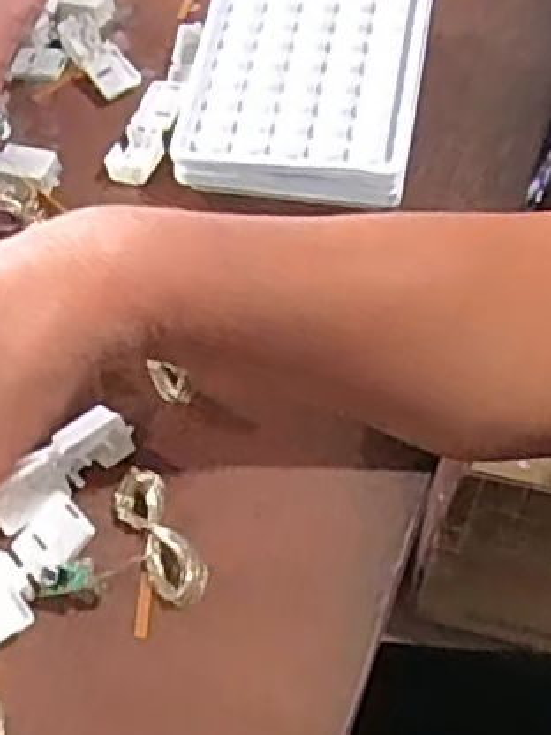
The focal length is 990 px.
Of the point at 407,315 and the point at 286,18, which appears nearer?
the point at 407,315

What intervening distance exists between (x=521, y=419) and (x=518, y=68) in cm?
21.5

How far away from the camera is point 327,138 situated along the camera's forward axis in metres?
0.408

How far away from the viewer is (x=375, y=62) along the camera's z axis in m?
0.425

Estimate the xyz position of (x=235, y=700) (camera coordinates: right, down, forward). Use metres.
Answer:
(-0.013, 0.102, 0.312)

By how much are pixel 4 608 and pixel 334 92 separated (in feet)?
0.814

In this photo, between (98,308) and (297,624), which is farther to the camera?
(297,624)

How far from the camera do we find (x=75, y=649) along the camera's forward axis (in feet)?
1.038

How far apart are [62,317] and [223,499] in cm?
11.6

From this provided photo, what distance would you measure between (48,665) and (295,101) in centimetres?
24.7

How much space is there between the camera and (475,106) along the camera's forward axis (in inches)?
17.96

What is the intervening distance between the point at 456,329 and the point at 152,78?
8.85 inches

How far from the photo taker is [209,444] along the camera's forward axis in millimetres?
359

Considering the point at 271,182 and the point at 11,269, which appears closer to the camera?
the point at 11,269

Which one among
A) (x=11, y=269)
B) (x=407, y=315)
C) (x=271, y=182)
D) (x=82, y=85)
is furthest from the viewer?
(x=82, y=85)

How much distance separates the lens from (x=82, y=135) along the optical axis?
449 millimetres

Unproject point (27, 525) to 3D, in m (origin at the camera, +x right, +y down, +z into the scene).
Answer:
(-0.084, 0.053, 0.330)

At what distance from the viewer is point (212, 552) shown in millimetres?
335

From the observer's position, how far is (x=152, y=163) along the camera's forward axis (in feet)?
1.412

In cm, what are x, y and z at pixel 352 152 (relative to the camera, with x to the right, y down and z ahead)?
(3.0, -8.6, 40.3)

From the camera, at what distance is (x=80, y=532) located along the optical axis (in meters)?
0.320

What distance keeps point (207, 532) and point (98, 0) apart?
29.8 centimetres

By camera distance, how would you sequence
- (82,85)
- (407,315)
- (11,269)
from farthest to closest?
1. (82,85)
2. (407,315)
3. (11,269)
